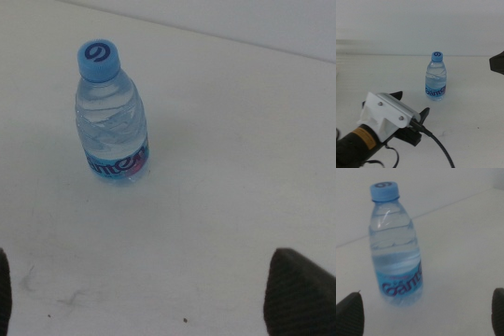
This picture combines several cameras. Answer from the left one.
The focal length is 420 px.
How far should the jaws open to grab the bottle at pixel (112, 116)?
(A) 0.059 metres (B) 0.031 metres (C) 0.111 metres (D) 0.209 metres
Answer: (A)
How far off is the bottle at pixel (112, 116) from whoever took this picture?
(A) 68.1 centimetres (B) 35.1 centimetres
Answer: (B)
